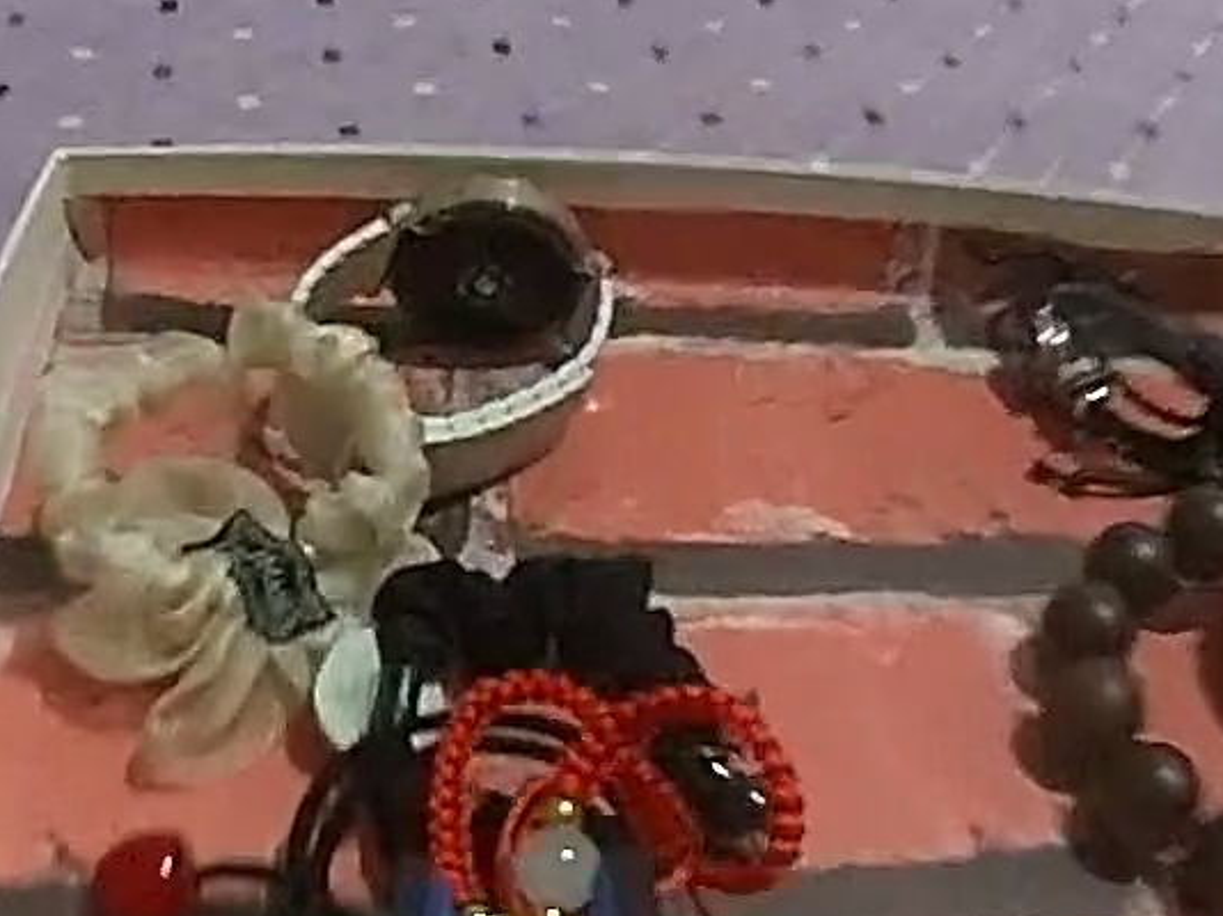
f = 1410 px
Am I right that the cream scrunchie at column 223, row 585 is wider than 3.4 cm? (yes/no)
Yes.
Compute the depth of the cream scrunchie at column 223, row 585 in camera coordinates. [cm] Number only.
22
